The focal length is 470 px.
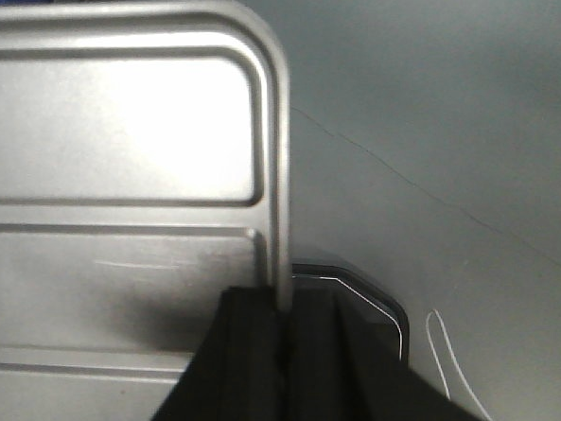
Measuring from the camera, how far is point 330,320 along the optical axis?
0.318ft

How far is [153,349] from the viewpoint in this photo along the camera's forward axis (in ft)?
0.43

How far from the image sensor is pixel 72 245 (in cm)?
11.9

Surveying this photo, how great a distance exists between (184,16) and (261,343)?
6.8cm

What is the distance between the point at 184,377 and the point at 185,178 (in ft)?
0.17

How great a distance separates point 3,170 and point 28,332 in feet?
0.15

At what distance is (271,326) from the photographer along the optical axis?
0.09 metres

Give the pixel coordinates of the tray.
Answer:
(117, 127)

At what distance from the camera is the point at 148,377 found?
0.440 ft

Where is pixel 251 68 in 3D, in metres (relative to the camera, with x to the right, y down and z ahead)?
(-0.007, -0.032, 0.104)

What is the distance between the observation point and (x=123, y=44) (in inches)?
4.08

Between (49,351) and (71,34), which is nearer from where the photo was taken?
(71,34)

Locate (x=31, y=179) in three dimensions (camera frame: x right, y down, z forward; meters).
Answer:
(-0.063, -0.008, 0.118)

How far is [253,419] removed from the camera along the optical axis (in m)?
0.07

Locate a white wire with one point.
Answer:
(452, 357)

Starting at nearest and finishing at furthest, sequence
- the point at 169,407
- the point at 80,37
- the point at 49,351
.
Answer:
the point at 169,407, the point at 80,37, the point at 49,351

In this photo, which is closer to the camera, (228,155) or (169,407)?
(169,407)

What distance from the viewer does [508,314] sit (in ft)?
2.90
